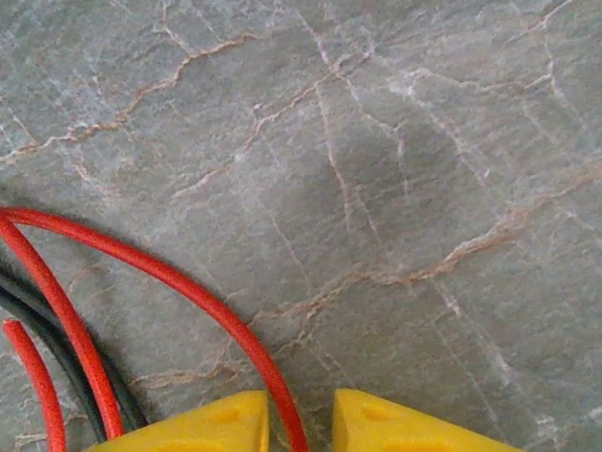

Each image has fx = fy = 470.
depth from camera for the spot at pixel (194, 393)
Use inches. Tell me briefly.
4 in from the camera.

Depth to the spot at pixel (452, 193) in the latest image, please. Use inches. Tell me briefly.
About 3 in.

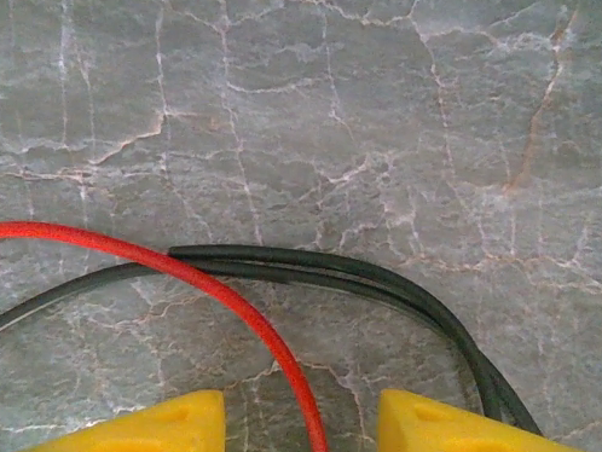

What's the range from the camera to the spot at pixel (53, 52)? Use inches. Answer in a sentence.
The spot at pixel (53, 52) sits about 4 in away.

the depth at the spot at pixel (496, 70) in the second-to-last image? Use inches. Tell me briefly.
Close to 3 in.

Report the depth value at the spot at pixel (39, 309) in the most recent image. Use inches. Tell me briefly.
4 in, roughly.

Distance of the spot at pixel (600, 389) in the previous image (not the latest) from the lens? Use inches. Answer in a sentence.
The depth is 3 in.

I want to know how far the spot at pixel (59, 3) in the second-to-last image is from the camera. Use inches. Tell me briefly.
About 4 in.

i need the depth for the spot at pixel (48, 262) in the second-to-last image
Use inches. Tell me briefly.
Roughly 4 in.

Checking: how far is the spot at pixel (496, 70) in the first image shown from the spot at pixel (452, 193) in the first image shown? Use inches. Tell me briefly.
roughly 1 in

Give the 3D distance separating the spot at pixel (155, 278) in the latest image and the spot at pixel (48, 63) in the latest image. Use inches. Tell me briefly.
About 2 in, straight-line.

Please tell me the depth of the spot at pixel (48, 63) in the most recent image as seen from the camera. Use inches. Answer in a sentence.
It's about 4 in away.

